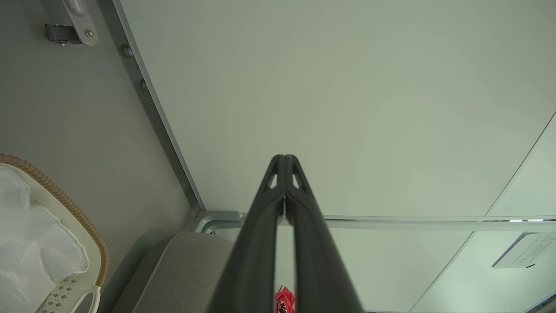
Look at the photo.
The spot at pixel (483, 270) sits 103.5 cm from the camera.
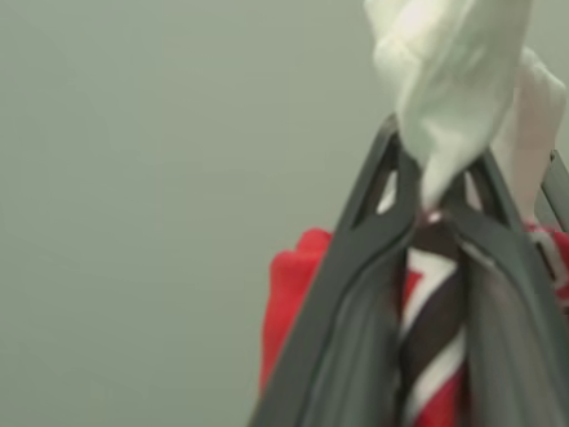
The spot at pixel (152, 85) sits 54.5 cm from the camera.
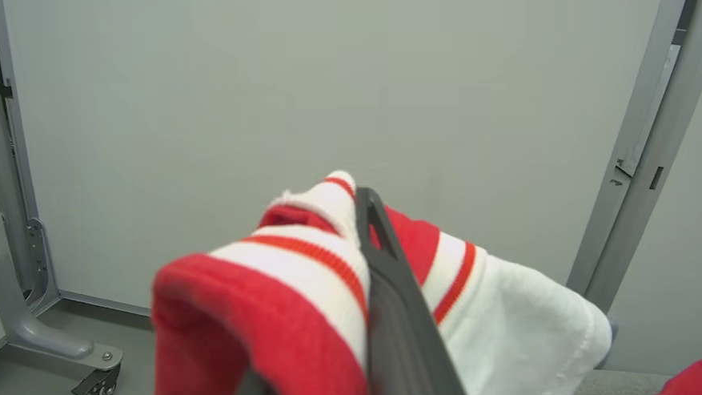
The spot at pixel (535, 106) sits 55.3 cm from the camera.
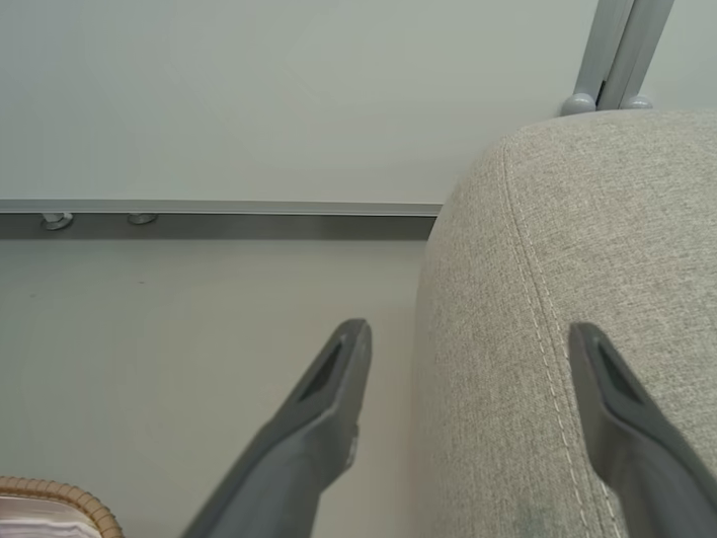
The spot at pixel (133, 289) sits 67.3 cm from the camera.
